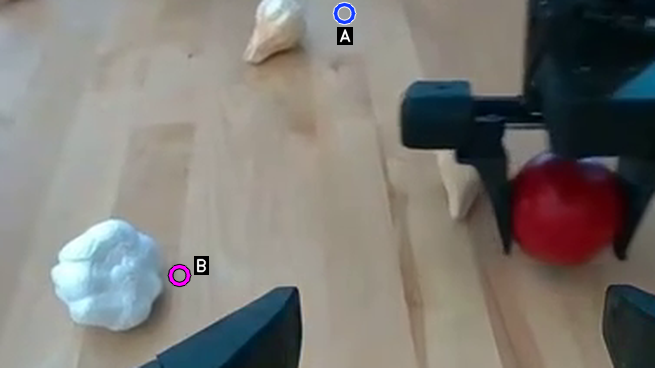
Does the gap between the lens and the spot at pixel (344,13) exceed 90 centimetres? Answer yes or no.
No.
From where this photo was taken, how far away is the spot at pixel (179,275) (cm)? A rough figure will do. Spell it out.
Thirty-six centimetres.
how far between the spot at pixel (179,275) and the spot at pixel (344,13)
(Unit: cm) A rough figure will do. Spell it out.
Thirty-two centimetres.
